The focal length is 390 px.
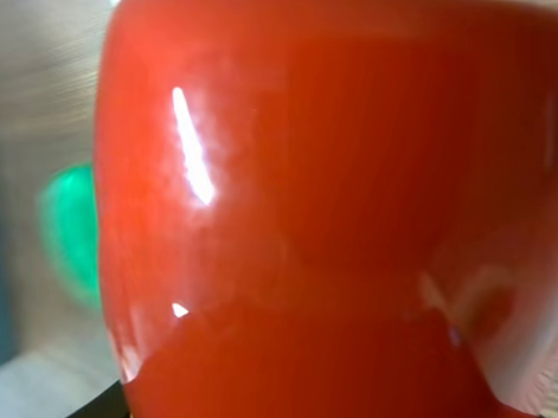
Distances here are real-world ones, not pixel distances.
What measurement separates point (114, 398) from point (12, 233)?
0.43 m

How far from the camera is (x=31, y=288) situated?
42.2 centimetres

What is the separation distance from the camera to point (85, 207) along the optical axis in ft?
0.60

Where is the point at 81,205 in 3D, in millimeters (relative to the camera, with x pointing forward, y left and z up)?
(184, 91, 2)

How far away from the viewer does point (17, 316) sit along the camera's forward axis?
0.46 metres

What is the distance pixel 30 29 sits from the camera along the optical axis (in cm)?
32.7

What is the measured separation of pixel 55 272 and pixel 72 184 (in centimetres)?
24.9

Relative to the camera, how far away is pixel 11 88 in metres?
0.36

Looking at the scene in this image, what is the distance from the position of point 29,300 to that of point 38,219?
0.349ft

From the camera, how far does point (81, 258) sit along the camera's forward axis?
19.3 centimetres

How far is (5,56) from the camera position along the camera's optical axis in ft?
1.17

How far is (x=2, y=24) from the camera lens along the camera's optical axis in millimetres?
347

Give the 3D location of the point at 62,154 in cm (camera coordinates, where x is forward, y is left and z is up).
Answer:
(33.9, 18.2, 4.6)

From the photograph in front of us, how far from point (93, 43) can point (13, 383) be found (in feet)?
1.46

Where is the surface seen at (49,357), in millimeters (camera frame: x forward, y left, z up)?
(434, 247, -160)

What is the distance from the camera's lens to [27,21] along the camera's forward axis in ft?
1.07

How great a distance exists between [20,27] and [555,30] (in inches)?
15.24
